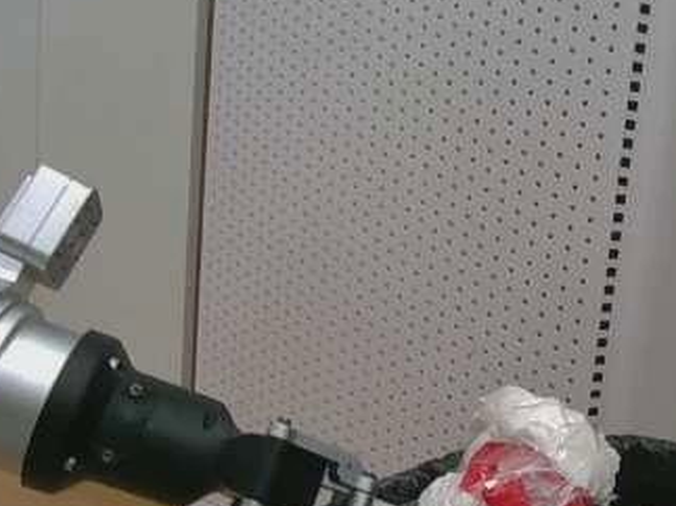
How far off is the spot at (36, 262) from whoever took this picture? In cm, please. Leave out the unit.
33
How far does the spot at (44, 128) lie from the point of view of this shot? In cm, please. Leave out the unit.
130
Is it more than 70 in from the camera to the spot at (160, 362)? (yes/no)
No.
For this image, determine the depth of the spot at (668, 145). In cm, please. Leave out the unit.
60
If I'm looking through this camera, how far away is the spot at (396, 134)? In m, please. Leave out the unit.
0.76
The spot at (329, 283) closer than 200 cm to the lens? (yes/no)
Yes.
